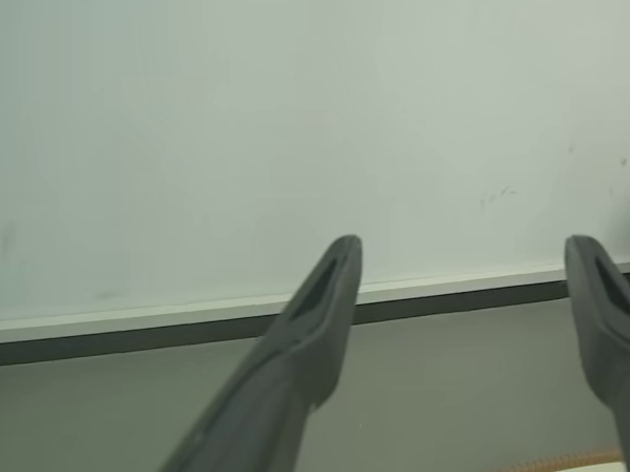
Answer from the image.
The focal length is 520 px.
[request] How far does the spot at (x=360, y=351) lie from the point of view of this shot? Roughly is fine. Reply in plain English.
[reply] Measured from the camera, the spot at (x=360, y=351) is 0.71 m away.
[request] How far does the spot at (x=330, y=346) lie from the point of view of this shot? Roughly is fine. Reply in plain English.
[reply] Measured from the camera, the spot at (x=330, y=346) is 0.10 m away.
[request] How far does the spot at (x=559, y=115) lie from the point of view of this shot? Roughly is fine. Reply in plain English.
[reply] Measured from the camera, the spot at (x=559, y=115) is 0.58 m away.
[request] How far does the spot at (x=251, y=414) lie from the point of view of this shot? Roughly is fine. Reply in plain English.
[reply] Measured from the camera, the spot at (x=251, y=414) is 0.08 m away.
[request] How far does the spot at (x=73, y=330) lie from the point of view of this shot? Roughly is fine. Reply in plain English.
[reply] Measured from the camera, the spot at (x=73, y=330) is 0.70 m away.
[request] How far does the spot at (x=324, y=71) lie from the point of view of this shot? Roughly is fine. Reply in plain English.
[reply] Measured from the camera, the spot at (x=324, y=71) is 0.55 m away.
